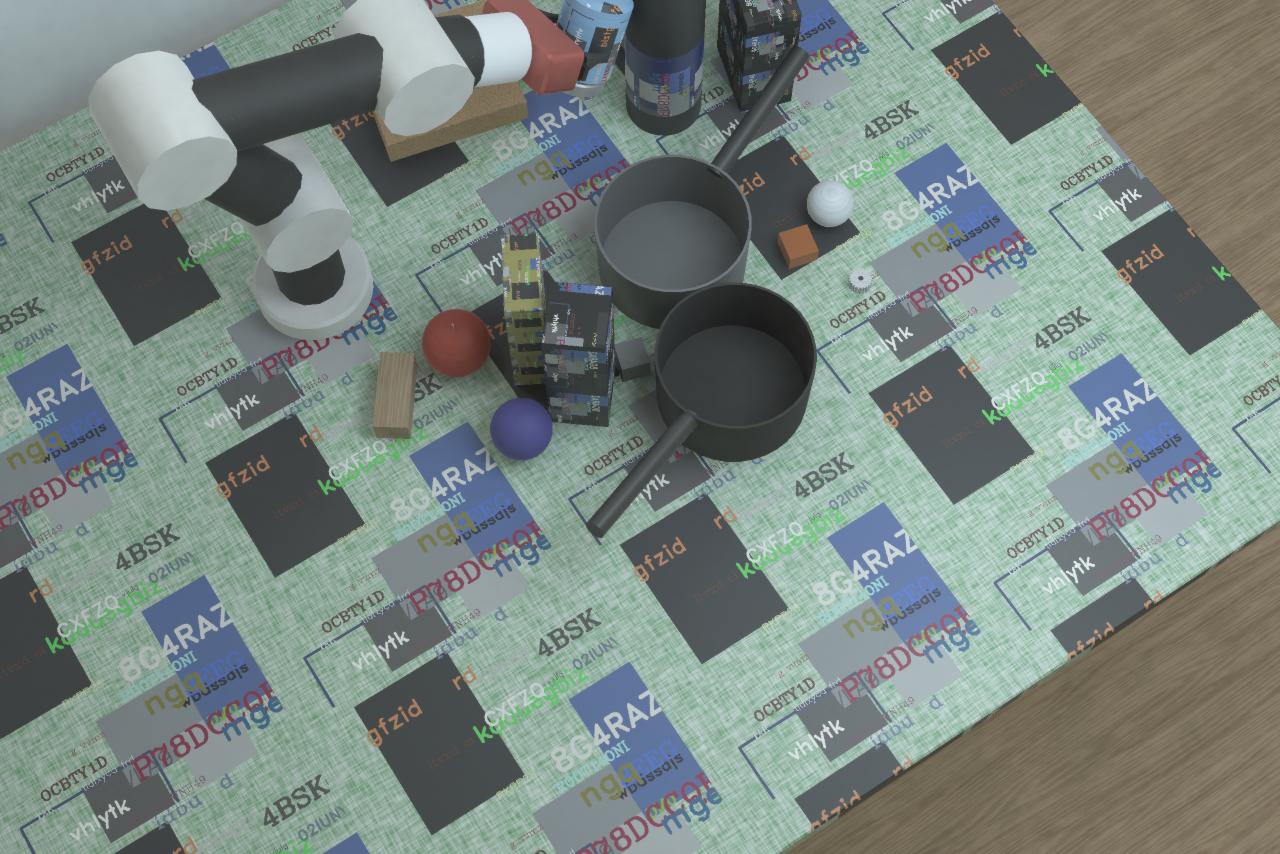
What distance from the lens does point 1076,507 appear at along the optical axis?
2087 mm

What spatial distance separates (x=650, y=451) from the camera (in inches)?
78.80

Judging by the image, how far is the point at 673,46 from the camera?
211.3 centimetres

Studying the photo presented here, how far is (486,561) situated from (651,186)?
0.466 m

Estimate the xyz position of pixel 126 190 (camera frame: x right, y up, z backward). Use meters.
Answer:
(-0.586, 0.270, -2.247)

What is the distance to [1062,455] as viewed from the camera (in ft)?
6.926

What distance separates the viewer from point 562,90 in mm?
2003

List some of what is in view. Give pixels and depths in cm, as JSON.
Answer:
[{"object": "gear", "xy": [860, 281], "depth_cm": 218.1}, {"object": "block", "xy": [798, 246], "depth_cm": 219.0}]

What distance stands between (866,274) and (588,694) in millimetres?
565

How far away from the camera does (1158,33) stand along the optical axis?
130.30 inches

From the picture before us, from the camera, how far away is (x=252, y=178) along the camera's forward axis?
6.202ft

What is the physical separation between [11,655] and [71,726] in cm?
10.3

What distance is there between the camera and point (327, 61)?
1.847 m

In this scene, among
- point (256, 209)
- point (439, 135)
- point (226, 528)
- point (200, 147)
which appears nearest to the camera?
point (200, 147)

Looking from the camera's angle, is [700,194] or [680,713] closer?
[680,713]

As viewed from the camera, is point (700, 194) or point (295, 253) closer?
point (295, 253)

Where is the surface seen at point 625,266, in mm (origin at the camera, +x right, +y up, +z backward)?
(-16, 180, -2201)

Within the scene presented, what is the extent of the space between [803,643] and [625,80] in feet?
2.232
